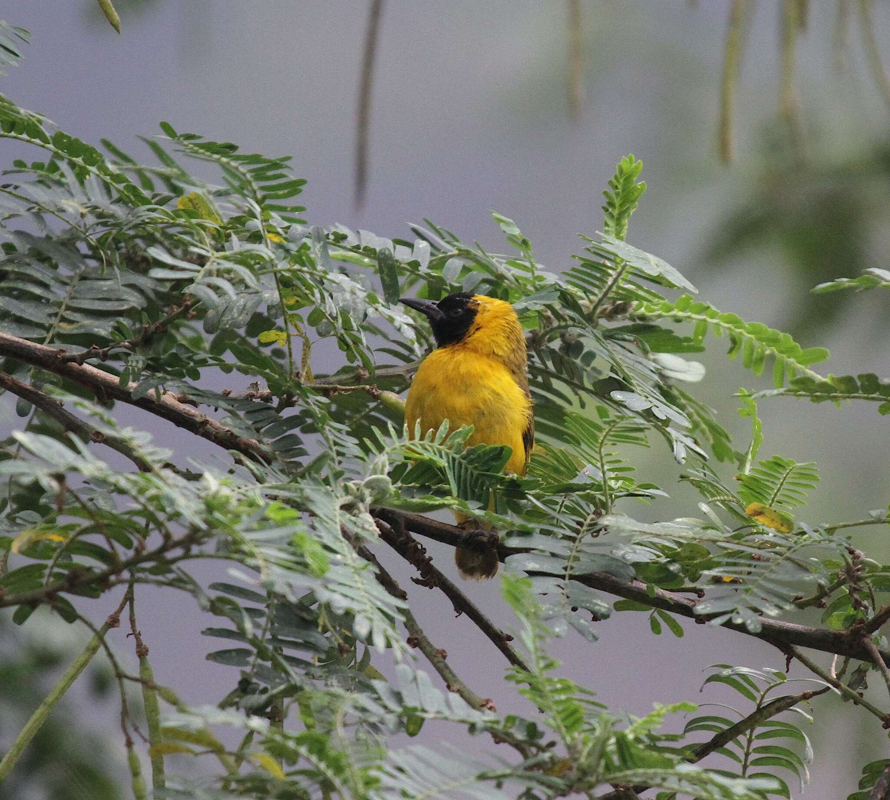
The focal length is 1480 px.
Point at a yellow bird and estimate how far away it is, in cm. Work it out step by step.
Location: (475, 389)
Endpoints: (467, 293), (491, 576)
Size in the image = √((491 - 467)² + (576 - 293)²) = 284 px
Physical size ≈ 13.0 cm
Depth = focal length × physical size / size in the image = 1480 × 13.0 / 284 = 67.7 cm
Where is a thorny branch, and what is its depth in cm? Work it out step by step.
Location: (446, 586)
Endpoints: (378, 518), (528, 670)
Size in the image = √((528 - 378)² + (670 - 518)²) = 214 px
Physical size ≈ 7.3 cm
Depth = focal length × physical size / size in the image = 1480 × 7.3 / 214 = 50.5 cm
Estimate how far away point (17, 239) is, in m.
0.533
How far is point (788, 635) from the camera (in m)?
0.480
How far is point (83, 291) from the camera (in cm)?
53.7
